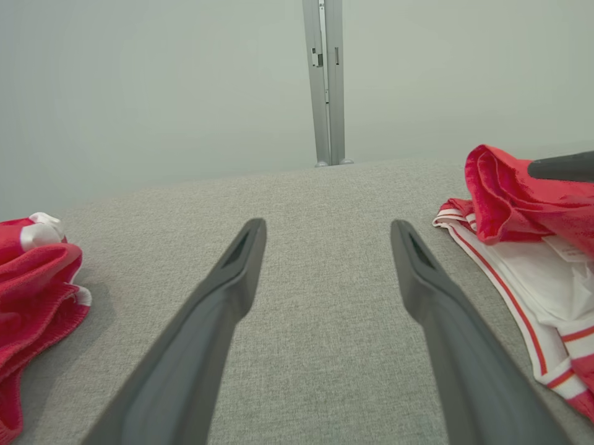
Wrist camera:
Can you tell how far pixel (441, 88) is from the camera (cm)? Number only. 68.9
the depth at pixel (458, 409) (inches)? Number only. 2.4
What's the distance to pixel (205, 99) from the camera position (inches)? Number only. 26.7
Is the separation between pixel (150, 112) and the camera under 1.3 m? yep
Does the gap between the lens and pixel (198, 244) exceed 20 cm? yep
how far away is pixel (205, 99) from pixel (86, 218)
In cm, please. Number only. 39.3
